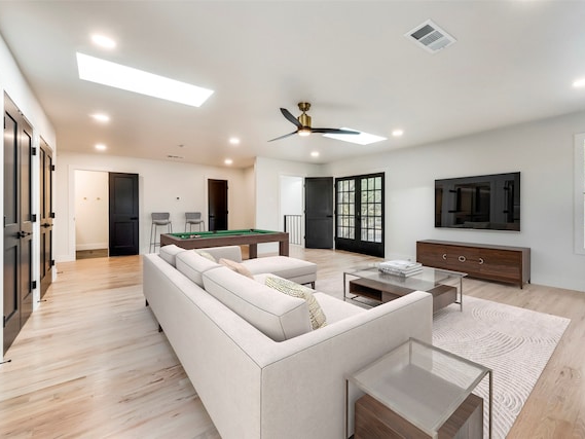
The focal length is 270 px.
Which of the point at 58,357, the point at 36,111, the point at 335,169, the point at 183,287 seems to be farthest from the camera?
the point at 335,169

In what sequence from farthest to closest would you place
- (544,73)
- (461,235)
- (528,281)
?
(461,235)
(528,281)
(544,73)

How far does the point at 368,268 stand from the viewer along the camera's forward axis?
3705 millimetres

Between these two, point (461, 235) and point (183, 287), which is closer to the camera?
point (183, 287)

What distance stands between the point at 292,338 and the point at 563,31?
306cm

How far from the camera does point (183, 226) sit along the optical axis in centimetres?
802

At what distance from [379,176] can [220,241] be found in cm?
424

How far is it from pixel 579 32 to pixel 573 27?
123 mm

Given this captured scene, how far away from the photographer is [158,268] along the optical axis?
8.09 feet

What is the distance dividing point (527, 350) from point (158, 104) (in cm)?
479

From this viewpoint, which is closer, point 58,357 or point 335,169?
point 58,357

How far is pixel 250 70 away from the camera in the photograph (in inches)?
107

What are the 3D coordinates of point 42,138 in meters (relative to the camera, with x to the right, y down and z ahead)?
(-3.39, -1.11, 3.79)

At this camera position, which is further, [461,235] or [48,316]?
[461,235]

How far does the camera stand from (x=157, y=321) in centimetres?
267

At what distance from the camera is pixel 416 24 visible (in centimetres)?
202

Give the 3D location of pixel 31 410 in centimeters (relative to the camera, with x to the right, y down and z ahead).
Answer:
(-156, 115, 167)

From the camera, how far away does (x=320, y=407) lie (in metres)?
1.13

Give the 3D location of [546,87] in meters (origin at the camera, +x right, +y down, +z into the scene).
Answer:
(2.92, -1.51, 3.02)

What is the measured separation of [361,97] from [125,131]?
13.4ft

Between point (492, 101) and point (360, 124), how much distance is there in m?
1.78

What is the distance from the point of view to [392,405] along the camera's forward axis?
1.07 meters

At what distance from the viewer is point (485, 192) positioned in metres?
4.77
